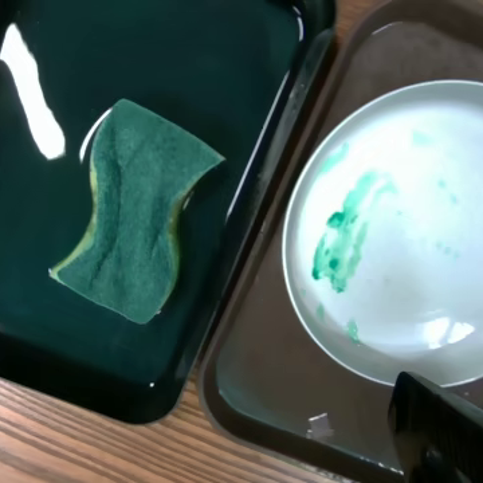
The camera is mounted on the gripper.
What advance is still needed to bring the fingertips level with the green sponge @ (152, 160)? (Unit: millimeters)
It's 167 mm.
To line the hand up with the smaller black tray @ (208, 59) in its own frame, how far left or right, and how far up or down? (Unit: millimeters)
The sideways and vertical offset from the gripper's axis to the smaller black tray @ (208, 59) is 18 mm to the right and 56 mm up.
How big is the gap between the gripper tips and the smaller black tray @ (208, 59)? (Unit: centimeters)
About 22.1 cm from the smaller black tray @ (208, 59).
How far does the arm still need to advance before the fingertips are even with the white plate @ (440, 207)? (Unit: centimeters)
The white plate @ (440, 207) is 18.8 cm ahead.
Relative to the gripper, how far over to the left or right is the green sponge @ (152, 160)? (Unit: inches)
It's 0.6 in to the left.
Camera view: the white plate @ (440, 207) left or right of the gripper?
Looks like right.
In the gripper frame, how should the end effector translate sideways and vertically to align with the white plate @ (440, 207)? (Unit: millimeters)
To center the white plate @ (440, 207) on the tool axis, the gripper moves 168 mm to the right and 29 mm down.
